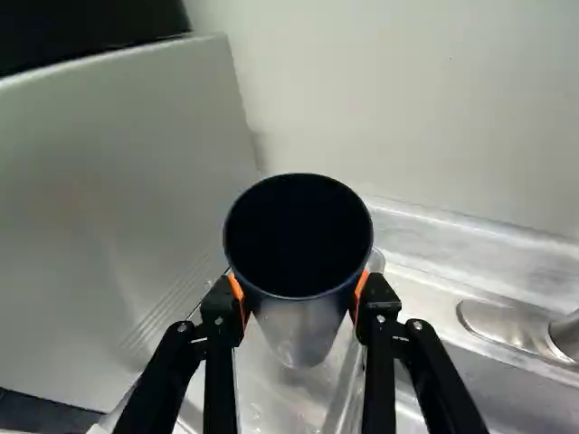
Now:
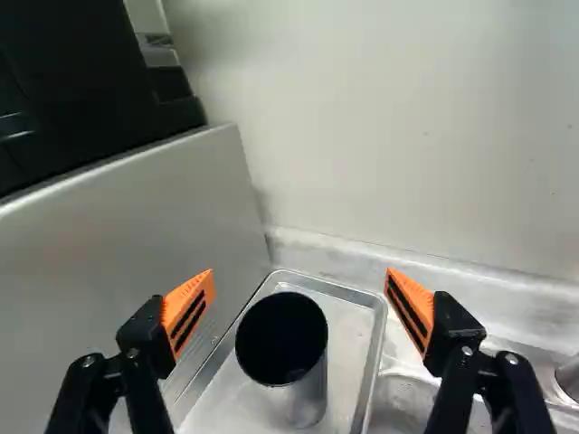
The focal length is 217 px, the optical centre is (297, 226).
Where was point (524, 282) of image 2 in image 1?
[530, 238]
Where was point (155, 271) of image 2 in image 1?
[134, 203]
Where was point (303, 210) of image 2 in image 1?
[303, 155]
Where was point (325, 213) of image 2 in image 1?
[326, 160]
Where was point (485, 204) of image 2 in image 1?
[506, 150]
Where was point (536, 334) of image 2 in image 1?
[531, 291]
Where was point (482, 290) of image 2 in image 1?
[485, 246]
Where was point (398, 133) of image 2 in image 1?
[421, 56]
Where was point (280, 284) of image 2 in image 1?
hidden
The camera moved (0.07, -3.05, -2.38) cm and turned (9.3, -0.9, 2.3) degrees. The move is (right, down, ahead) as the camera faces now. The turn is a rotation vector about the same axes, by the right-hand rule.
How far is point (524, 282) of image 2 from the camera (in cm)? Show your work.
Same point in image 1: (530, 238)
Lens distortion: too large to triangulate
Depth by eye ≈ 30.6 cm
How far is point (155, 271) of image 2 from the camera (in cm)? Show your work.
Same point in image 1: (134, 203)
Lens distortion: small
Without the rotation = (134, 203) rotated by (-9.3, 0.9, -2.3) degrees = (139, 245)
Disparity in y = 245 − 271 = -26 px
Pixels from centre = 245 − 226 = 19 px
Depth = (focal length × move down − pixels from centre × move ahead) / disparity = (217 × (-3.05) − 19 × (-2.38)) / (-26) = (-661.85 − (-45.22)) / (-26) = -616.63 / (-26) = 23.7 cm
